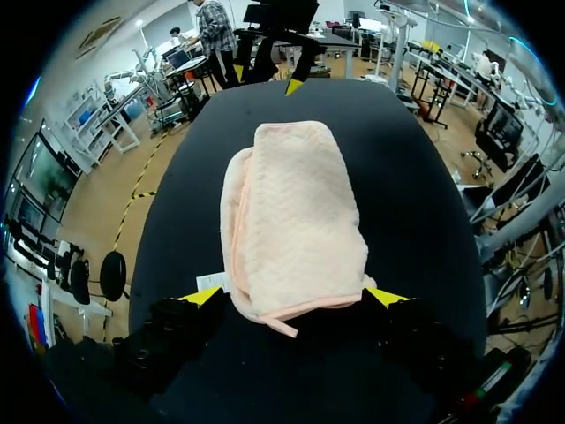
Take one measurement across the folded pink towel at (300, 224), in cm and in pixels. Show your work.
Actual size ≈ 19.7 cm
Edge pixels: (222, 245), (358, 210)
Apparent size = √((358 − 222)² + (245 − 210)²) = 140 px
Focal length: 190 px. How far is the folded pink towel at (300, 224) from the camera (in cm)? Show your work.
Depth = focal length × actual size / apparent size = 190 × 19.7 / 140 = 26.7 cm
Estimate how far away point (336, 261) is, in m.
0.20
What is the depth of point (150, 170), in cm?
145.3
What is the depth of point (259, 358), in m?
0.19
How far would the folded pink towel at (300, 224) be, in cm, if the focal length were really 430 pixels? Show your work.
Depth = focal length × actual size / apparent size = 430 × 19.7 / 140 = 60.5 cm
